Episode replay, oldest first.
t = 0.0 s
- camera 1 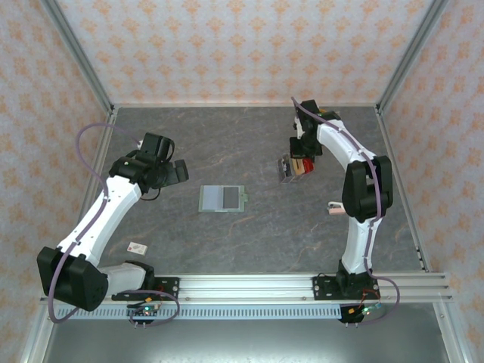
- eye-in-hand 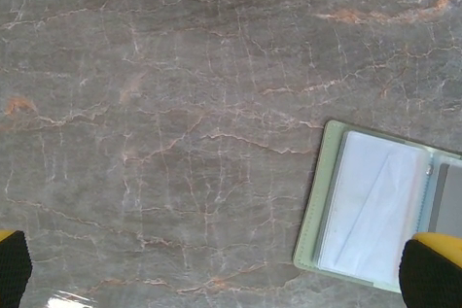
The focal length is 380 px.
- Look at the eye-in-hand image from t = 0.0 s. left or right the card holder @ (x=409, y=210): right
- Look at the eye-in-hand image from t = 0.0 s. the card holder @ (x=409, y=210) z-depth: 0.26 meters
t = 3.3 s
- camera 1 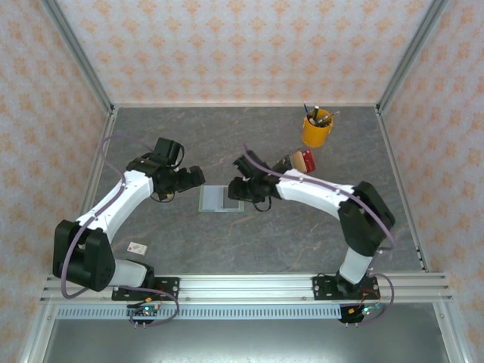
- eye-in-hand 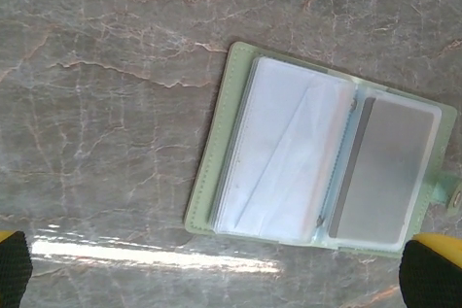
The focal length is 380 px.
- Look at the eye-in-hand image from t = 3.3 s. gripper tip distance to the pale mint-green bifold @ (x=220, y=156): 0.11 meters
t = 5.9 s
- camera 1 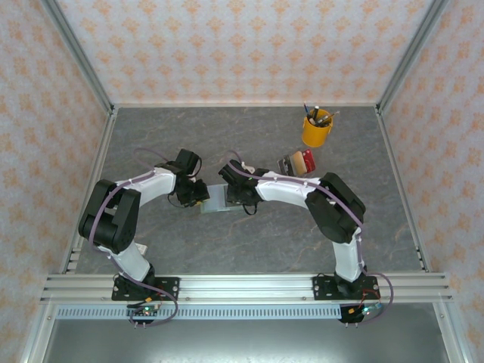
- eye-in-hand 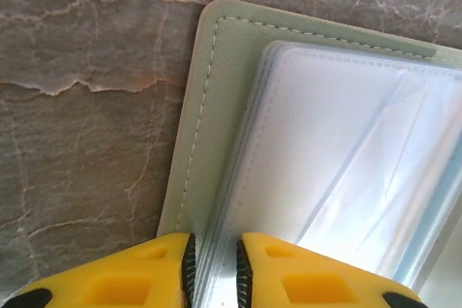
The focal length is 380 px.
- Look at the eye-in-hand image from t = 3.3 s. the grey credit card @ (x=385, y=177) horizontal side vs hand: right
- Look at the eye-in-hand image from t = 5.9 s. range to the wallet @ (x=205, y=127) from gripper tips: 0.03 meters
